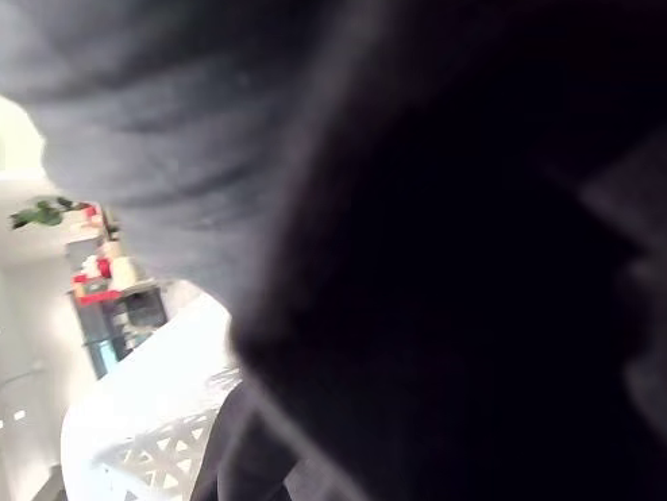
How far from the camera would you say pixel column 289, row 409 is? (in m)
0.07 meters
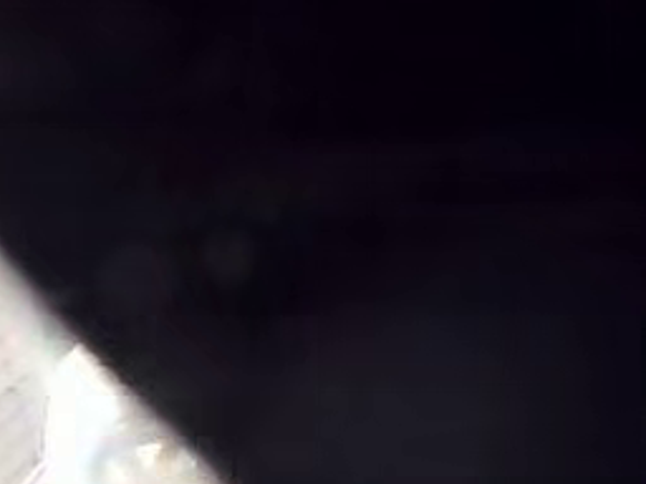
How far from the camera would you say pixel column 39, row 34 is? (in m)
0.06 meters
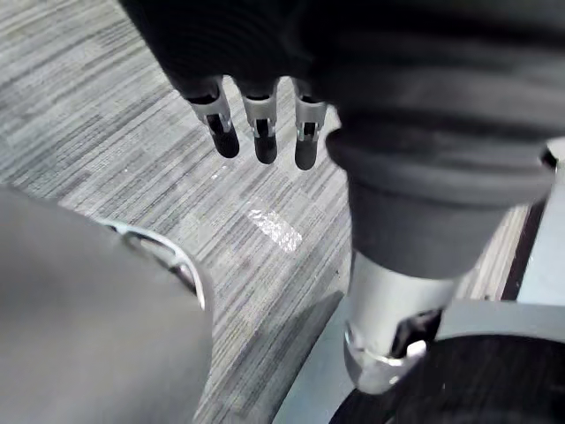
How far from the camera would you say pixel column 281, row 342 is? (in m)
0.52 meters
